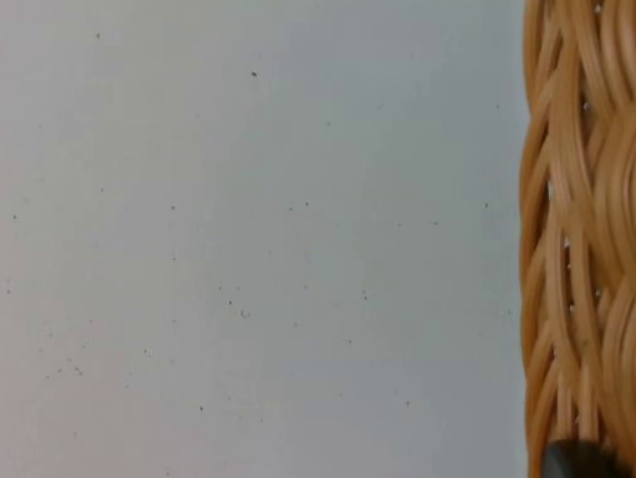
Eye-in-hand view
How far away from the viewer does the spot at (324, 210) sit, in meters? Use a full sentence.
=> Looking through the camera, the spot at (324, 210) is about 0.268 meters away.
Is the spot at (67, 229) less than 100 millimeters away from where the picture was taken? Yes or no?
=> no
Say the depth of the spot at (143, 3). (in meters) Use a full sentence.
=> Seen from the camera, the spot at (143, 3) lies at a depth of 0.250 meters.
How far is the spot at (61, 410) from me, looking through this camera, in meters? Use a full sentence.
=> Measured from the camera, the spot at (61, 410) is 0.232 meters away.
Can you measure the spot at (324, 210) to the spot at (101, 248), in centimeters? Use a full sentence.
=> Going straight from the spot at (324, 210) to the spot at (101, 248) covers 7.5 centimeters.
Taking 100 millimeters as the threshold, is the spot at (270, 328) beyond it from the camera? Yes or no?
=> yes
